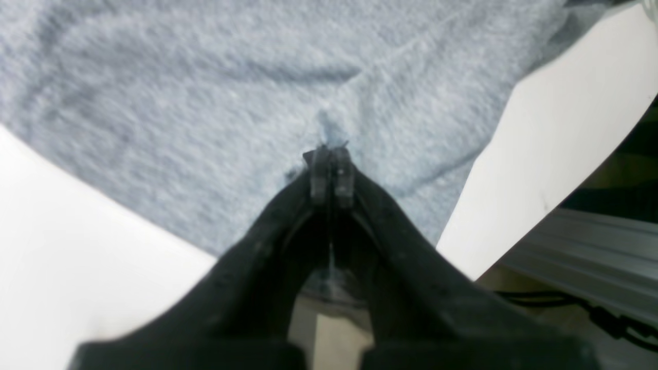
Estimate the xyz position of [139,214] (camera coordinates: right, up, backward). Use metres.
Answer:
(-0.075, -0.010, -0.107)

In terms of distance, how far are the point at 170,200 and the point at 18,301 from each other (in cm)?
6.4

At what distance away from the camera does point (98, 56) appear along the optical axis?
0.095 metres

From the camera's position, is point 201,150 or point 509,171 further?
point 509,171

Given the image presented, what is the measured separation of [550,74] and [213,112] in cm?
19.3

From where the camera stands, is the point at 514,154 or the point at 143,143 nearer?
the point at 143,143

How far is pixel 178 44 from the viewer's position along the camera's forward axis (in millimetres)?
102

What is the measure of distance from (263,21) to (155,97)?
5.2 cm

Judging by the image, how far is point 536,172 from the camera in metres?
0.173

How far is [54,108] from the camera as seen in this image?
92 millimetres

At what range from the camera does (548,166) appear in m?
0.175

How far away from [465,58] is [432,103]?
0.097ft

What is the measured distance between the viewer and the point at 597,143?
0.187 meters

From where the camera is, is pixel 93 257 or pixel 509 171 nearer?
pixel 93 257

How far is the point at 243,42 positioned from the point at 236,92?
1.9cm

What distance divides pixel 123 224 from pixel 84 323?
0.136 feet

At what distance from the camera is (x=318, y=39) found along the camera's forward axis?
0.392 feet

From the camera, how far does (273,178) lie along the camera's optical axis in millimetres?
116

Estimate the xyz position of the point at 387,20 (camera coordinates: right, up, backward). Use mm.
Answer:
(25, 77, -128)

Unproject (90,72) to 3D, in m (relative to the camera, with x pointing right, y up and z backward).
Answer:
(-0.084, 0.040, -0.094)

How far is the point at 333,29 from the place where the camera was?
0.399 feet
